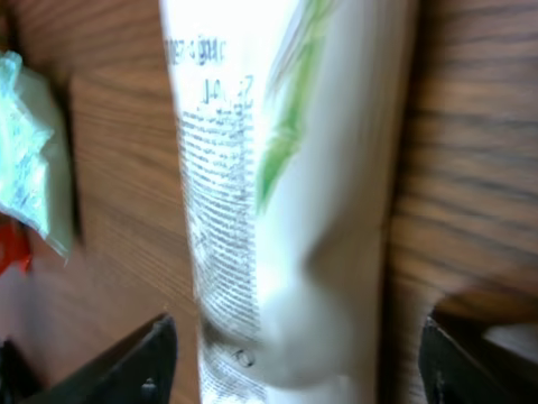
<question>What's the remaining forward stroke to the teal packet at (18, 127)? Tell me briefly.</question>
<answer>Around 14.0 cm to go.</answer>
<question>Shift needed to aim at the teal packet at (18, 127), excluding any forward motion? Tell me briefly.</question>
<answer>16.7 cm left and 2.2 cm up.</answer>
